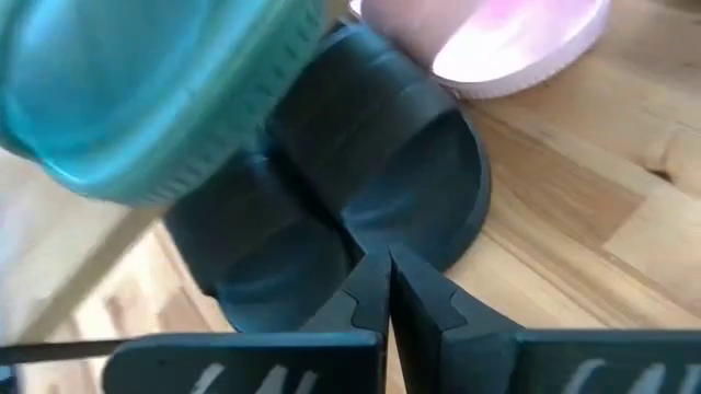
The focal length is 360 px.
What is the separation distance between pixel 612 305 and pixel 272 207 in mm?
191

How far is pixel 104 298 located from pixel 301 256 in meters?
0.256

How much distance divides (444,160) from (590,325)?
11.3cm

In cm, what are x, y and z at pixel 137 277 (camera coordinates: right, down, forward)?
(-20.9, 7.4, 33.3)

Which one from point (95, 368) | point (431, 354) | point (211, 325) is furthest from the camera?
point (95, 368)

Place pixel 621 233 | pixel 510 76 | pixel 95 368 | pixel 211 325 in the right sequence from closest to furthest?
pixel 621 233, pixel 510 76, pixel 211 325, pixel 95 368

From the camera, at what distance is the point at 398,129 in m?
0.192

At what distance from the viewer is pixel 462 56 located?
0.734 feet

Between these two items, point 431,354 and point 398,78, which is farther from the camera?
point 398,78

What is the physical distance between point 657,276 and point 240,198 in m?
0.229

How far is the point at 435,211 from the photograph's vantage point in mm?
206

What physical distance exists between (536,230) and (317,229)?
12.7 cm

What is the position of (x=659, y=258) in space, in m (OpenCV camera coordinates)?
(0.147, 0.029, 0.171)

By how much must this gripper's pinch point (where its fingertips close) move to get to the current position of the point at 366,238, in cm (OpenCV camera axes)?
(-0.6, 0.4, 9.8)

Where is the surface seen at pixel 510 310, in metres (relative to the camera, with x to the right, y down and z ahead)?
(0.083, 0.060, 0.192)

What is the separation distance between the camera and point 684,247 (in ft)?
0.552

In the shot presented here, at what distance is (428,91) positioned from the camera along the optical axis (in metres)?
0.198

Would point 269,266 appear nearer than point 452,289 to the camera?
No

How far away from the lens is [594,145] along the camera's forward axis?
197 mm

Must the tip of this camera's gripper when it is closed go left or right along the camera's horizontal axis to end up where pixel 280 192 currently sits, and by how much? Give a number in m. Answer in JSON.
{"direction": "left", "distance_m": 0.059}

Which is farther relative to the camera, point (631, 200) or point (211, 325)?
point (211, 325)

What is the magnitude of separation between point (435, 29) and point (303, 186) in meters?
0.132

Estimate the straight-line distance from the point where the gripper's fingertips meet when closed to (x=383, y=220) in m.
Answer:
0.101

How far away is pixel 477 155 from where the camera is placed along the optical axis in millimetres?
204

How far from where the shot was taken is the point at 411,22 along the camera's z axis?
23.1 cm

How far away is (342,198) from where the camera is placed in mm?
201

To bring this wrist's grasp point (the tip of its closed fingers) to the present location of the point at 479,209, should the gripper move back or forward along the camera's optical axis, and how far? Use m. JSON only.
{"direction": "forward", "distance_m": 0.095}
